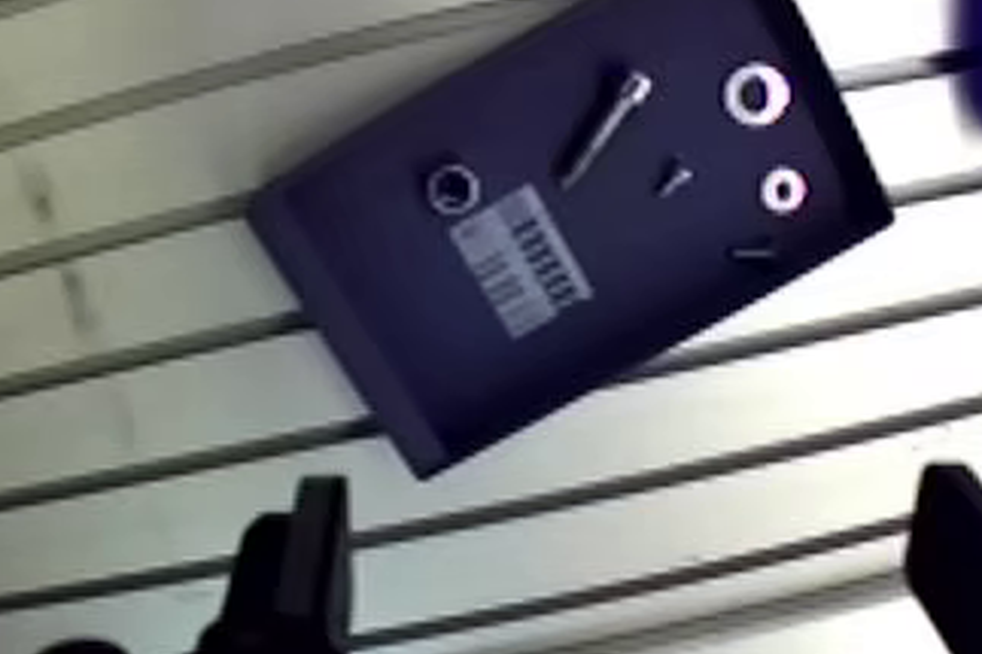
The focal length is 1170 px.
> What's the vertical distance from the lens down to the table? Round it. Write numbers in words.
seventeen inches
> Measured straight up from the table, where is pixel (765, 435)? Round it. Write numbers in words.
zero inches
